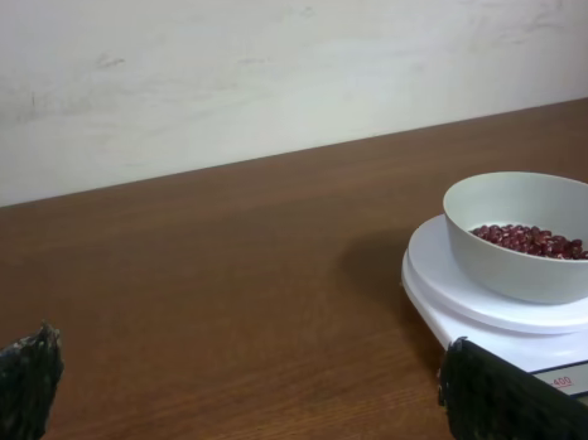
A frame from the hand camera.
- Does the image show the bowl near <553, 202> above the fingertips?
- Yep.
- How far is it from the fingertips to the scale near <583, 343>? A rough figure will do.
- That's about 0.27 metres.
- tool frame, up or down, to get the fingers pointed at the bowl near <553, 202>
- You'd move down.
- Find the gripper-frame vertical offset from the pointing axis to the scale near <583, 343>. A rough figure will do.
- Move the gripper 0.12 metres down.
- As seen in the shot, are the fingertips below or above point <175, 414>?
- In the shot, the fingertips are above point <175, 414>.
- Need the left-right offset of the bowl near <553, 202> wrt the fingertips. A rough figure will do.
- Just about 0.23 metres right.
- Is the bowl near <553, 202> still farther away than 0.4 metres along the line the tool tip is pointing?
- nope
